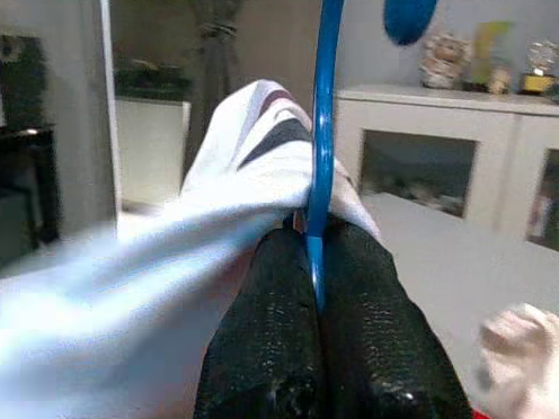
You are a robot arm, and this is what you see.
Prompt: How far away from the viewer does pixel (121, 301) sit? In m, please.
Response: 0.091 meters

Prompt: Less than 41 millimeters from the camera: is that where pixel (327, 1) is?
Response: no

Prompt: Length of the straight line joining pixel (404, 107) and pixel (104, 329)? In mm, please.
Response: 1001 millimeters

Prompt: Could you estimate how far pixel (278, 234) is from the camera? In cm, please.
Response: 8.4 centimeters

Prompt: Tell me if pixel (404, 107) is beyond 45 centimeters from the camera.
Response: yes

